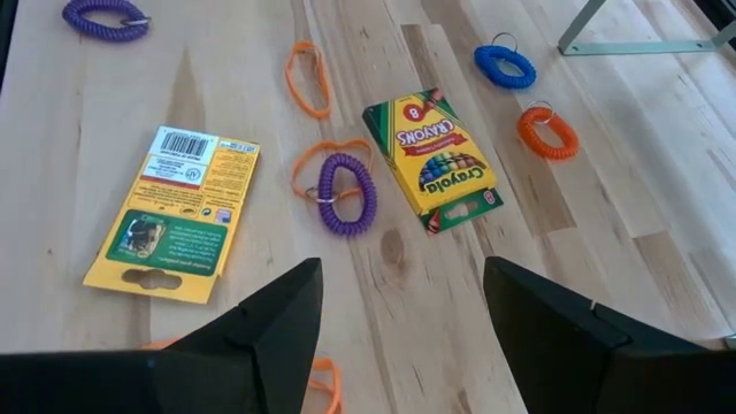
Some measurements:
Which direction, right or left from the camera's perspective, does the purple coil at x=338, y=160 travel if someone pushes it directly toward the orange coil at x=537, y=115?
=> Right.
Suppose a toy car drives from the blue coil at x=489, y=53 straight to the photo's right side. Does it have to cross the middle of the photo?
=> No.
To extend this photo's scene beyond the gripper, continuing away from the blue coil at x=489, y=53, should I add canvas on the left or right edge?
=> Left.
What sign is the orange coil at x=537, y=115's horizontal offset from centre if rightward counts as positive, positive or negative?
=> Positive.
